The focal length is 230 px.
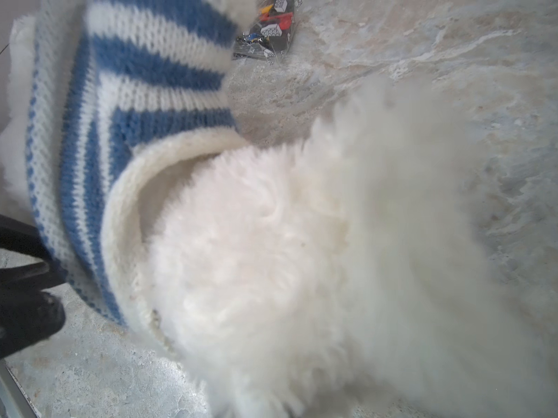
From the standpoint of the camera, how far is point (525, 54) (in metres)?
0.262

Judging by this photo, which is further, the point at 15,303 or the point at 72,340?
the point at 72,340

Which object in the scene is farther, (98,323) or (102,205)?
(98,323)

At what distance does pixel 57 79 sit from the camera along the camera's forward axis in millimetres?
74

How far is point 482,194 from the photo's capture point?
218 mm

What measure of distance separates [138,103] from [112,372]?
0.255 metres

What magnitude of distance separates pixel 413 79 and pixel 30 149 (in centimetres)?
31.6

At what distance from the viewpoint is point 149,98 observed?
6.9 cm

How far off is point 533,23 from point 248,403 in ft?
1.290

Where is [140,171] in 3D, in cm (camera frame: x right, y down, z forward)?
(-4.0, -1.0, 6.5)

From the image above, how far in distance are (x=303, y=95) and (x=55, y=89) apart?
253mm

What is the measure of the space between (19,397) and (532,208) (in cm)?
50.4

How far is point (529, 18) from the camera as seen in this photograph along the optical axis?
277 millimetres

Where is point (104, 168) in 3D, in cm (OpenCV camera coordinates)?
(-5.4, -1.2, 6.8)

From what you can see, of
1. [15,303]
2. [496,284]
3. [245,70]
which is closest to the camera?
[15,303]

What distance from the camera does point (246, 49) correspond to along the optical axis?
0.309 m

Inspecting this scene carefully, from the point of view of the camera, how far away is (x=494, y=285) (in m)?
0.193

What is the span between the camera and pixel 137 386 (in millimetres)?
196

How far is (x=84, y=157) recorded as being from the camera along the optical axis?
7.1 centimetres

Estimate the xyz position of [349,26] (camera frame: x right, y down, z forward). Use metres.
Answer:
(0.084, -0.209, 0.318)

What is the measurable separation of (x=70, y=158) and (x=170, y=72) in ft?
0.142

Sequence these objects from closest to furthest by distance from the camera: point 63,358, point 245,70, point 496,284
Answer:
point 496,284, point 63,358, point 245,70

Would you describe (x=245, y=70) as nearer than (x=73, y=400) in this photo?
No
